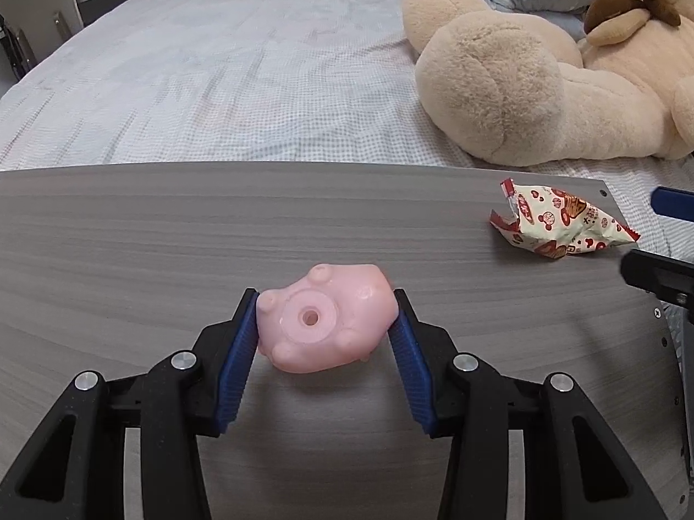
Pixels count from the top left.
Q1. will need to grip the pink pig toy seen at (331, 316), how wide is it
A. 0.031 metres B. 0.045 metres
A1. B

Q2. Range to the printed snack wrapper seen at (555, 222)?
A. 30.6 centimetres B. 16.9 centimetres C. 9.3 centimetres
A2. B

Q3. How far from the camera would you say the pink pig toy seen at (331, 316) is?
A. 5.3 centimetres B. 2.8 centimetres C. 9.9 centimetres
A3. C

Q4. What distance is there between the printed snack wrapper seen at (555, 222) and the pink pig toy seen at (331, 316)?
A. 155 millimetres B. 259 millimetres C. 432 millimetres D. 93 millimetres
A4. A

